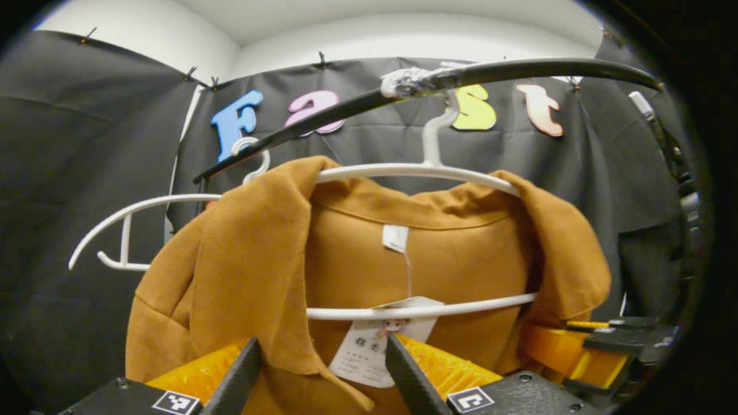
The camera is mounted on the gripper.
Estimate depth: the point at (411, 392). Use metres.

0.08 metres from the camera.

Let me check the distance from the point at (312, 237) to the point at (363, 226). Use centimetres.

About 3 centimetres apart.

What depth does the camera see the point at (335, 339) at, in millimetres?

127 millimetres.

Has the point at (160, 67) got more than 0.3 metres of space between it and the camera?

yes

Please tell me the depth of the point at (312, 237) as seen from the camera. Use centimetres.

It's about 13 centimetres away.

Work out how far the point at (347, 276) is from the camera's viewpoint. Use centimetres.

Approximately 13 centimetres.

